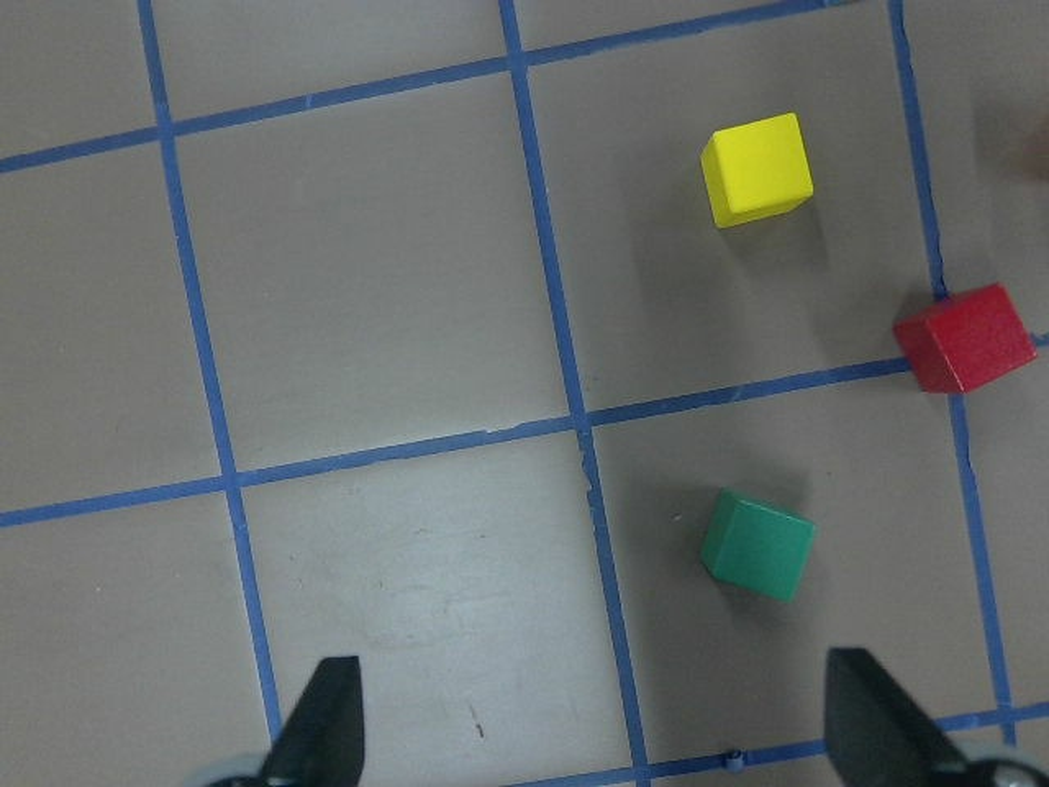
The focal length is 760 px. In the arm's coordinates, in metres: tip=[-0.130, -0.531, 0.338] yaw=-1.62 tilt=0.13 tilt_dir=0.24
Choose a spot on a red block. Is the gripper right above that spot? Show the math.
Red block: at (967, 340)
Going straight down, the gripper lands at: (572, 492)
Gap right in the picture ~ 0.228 m
Gap up in the picture ~ 0.089 m
Picture right, in the arm's axes = (cos(yaw), sin(yaw)) = (cos(-1.62), sin(-1.62)) = (-0.049, -0.999)
Picture up, in the arm's axes = (-sin(yaw), cos(yaw)) = (0.999, -0.049)
Move = gap right * picture right + gap up * picture up = 0.228 * (-0.049, -0.999) + 0.089 * (0.999, -0.049) = (0.078, -0.232) m
Target = tip + move = (-0.130, -0.531) + (0.078, -0.232) = (-0.052, -0.763) m
Distance to move = sqrt(0.078**2 + (-0.232)**2) = 0.245 m
Lined up (within 0.02 m)? 0.245 >= 0.02, so no
